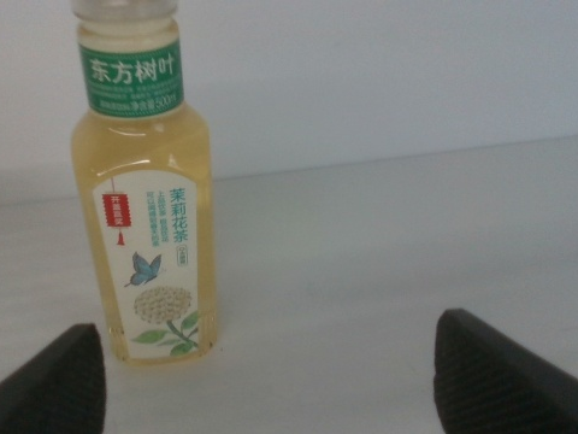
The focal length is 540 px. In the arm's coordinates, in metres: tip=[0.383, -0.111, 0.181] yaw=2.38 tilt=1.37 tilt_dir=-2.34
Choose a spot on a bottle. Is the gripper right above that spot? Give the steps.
Bottle: pixel (141, 138)
Where the gripper would land: below the picture
Gap right in the picture ≈ -0.049 m
Gap up in the picture ≈ 0.119 m
Picture right, in the arm's axes = (cos(yaw), sin(yaw)) = (cos(2.38), sin(2.38)) = (-0.724, 0.690)
Picture up, in the arm's axes = (-sin(yaw), cos(yaw)) = (-0.690, -0.724)
Move = gap right × picture right + gap up × picture up = -0.049 × (-0.724, 0.690) + 0.119 × (-0.690, -0.724) = (-0.047, -0.120) m
New position = tip + move = (0.383, -0.111) + (-0.047, -0.120) = (0.336, -0.231) m
Length of the move = √((-0.047)² + (-0.120)²) = 0.129 m
Lined up (within 0.02 m)? 0.129 ≥ 0.02, so no
